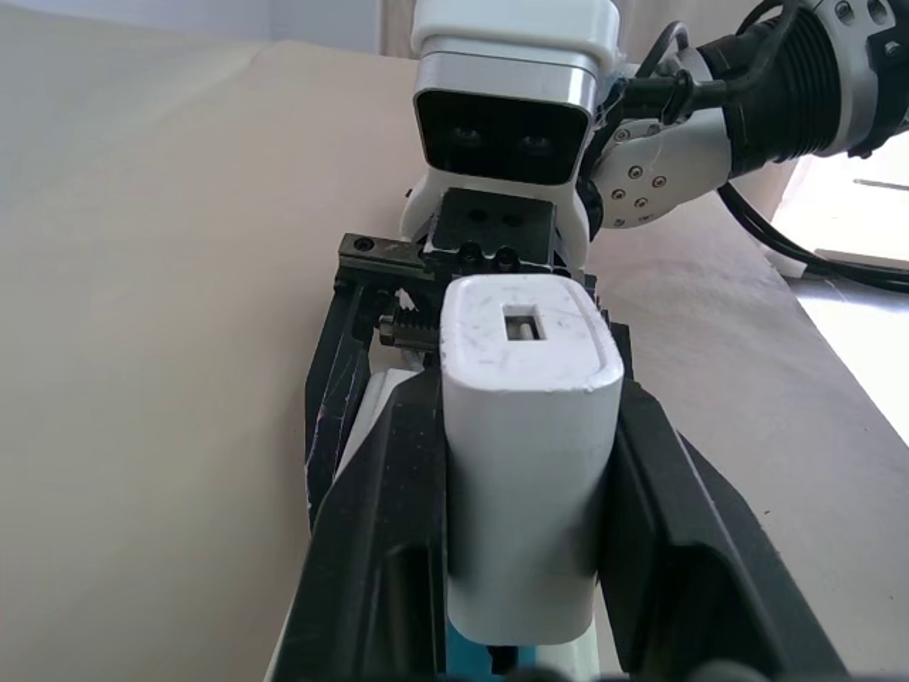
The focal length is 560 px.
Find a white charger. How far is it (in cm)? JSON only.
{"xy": [533, 453], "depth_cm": 6.7}
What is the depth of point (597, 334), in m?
0.073
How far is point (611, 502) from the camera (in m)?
0.071
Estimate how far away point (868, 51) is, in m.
0.202
